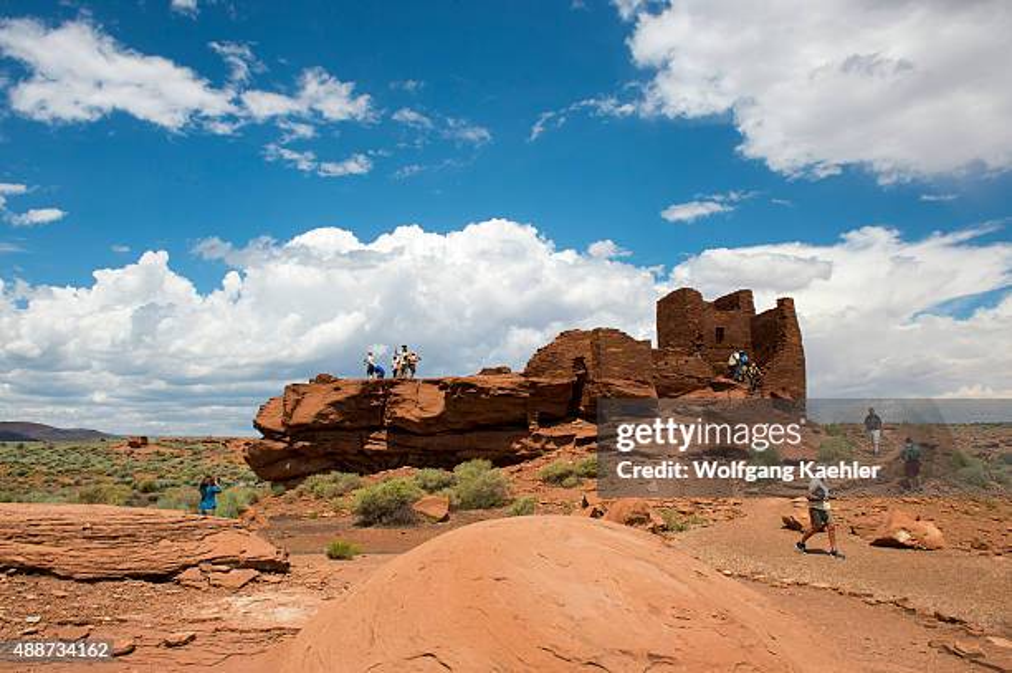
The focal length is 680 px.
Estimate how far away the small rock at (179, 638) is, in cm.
728.1
